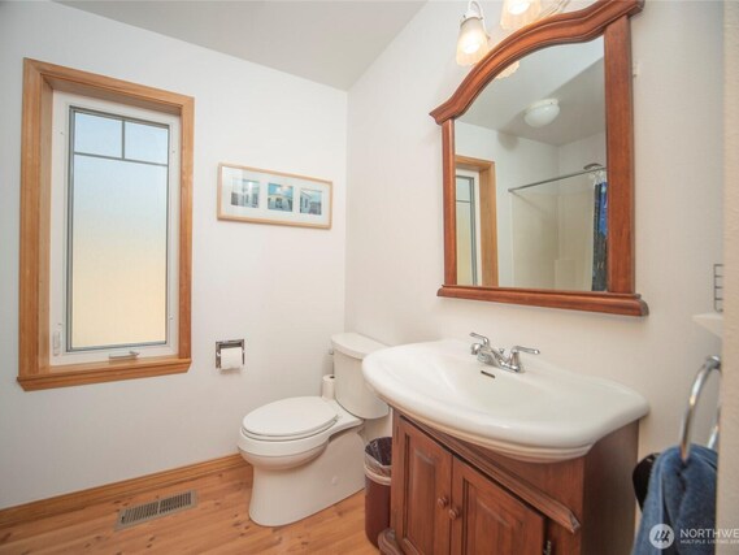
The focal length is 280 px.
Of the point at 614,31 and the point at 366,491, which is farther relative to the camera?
the point at 366,491

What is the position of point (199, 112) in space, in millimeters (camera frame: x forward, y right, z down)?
(1547, -967, -929)

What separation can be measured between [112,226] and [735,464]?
219cm

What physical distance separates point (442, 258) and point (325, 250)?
92 centimetres

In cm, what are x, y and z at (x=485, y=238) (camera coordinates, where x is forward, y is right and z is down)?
(112, 44, -15)

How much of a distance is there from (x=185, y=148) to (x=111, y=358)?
1194mm

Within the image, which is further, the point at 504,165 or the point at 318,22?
the point at 318,22

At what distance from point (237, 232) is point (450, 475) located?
156 cm

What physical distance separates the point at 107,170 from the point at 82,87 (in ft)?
1.27

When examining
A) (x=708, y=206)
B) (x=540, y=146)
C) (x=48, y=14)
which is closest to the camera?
(x=708, y=206)

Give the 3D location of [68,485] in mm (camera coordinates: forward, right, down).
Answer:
(1289, -1465, 1007)

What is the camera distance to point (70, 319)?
1393 mm

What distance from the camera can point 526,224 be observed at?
3.30 feet

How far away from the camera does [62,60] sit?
1.26m

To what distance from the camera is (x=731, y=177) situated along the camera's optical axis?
13.4 inches

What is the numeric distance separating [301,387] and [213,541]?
82 centimetres

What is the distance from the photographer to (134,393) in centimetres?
142

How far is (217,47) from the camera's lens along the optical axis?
1.56 meters

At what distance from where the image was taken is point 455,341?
1.17 metres

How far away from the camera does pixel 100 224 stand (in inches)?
57.1

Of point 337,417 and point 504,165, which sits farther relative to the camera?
point 337,417

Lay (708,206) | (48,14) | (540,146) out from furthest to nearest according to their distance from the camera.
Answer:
(48,14) → (540,146) → (708,206)

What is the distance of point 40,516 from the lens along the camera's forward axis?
1232 mm
